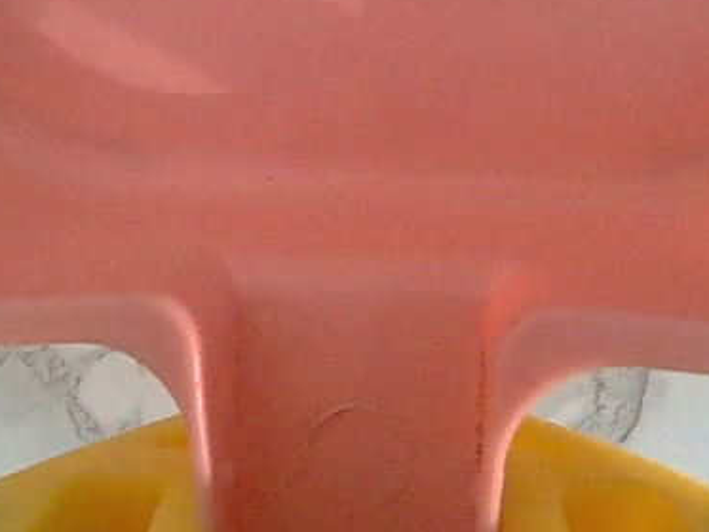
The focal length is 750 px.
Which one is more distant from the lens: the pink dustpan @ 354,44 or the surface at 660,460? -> The surface at 660,460
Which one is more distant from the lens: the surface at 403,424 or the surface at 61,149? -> The surface at 61,149
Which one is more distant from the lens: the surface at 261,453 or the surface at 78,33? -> The surface at 78,33
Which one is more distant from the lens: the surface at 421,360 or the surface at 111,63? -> The surface at 111,63
